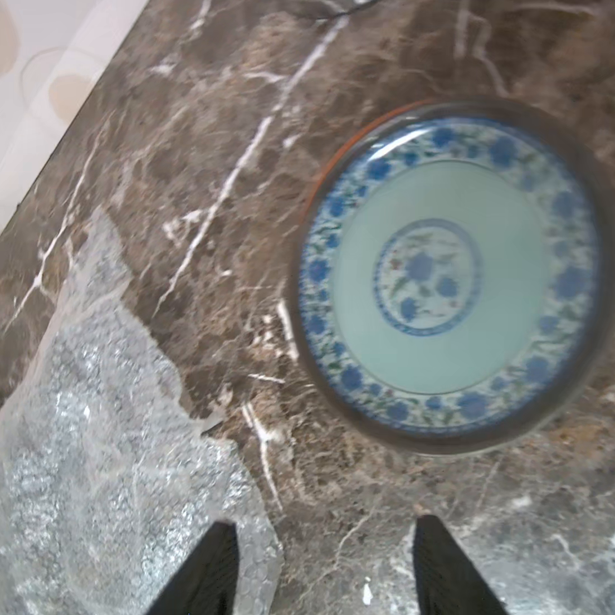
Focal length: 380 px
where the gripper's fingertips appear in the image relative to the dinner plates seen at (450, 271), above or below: Below
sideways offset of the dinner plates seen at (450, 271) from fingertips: Right: 0.06m
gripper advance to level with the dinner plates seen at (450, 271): 0.11m
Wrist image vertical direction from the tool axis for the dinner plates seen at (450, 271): Up
